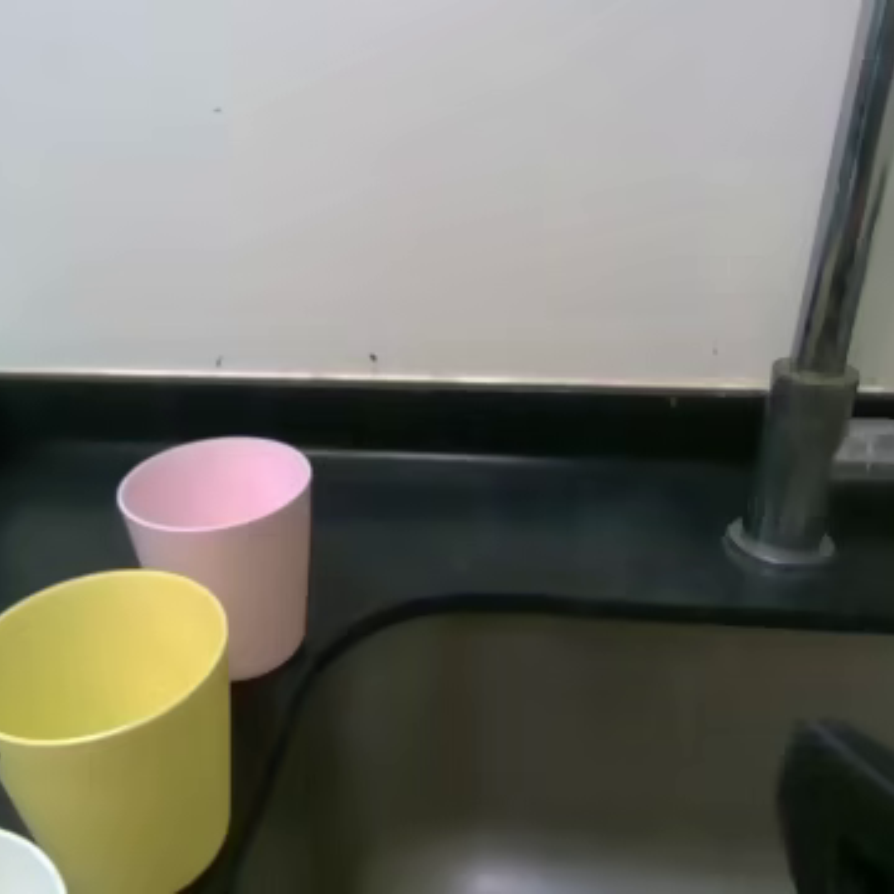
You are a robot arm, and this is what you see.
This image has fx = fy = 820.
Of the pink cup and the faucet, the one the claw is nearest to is the pink cup.
